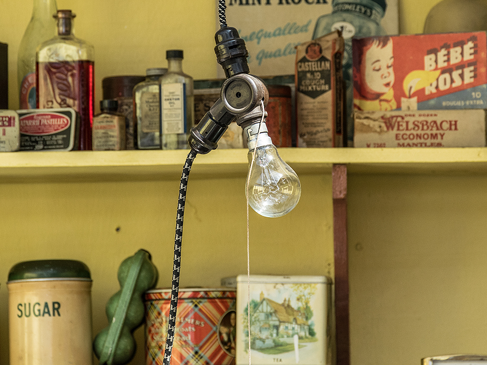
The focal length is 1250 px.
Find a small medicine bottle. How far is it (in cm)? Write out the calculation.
Location: (175, 104)
Edges: (175, 149), (176, 49)
Size in the image = √((176 − 175)² + (149 − 49)²) = 100 px
Actual size ≈ 13.3 cm
Depth = focal length × actual size / size in the image = 1250 × 13.3 / 100 = 166.2 cm
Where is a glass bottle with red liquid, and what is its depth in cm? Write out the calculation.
Location: (67, 75)
Edges: (56, 13), (81, 148)
Size in the image = √((81 − 56)² + (148 − 13)²) = 137 px
Actual size ≈ 18.7 cm
Depth = focal length × actual size / size in the image = 1250 × 18.7 / 137 = 170.6 cm
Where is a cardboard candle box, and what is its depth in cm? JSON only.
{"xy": [427, 72], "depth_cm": 165.4}
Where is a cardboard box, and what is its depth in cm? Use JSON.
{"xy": [428, 129], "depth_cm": 164.3}
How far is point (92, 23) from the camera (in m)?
1.887
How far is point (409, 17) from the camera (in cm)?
186.0
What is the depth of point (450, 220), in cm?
183.1
